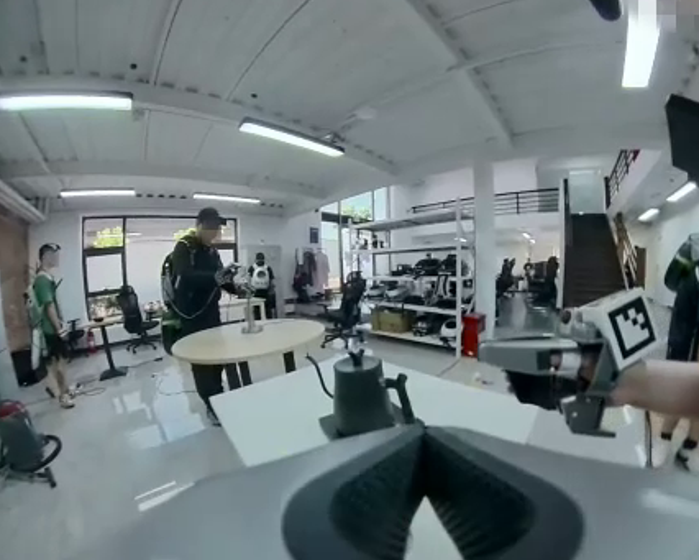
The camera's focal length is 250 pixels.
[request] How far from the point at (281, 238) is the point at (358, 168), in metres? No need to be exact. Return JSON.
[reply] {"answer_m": 2.60}
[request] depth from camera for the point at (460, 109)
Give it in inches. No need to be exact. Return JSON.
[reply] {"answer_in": 87}
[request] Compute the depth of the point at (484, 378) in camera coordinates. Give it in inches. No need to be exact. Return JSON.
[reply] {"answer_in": 80}
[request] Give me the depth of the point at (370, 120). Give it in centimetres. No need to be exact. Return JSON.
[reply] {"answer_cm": 265}
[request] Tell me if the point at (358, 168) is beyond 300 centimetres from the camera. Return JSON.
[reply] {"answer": true}
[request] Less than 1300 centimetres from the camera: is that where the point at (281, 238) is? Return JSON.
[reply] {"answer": true}
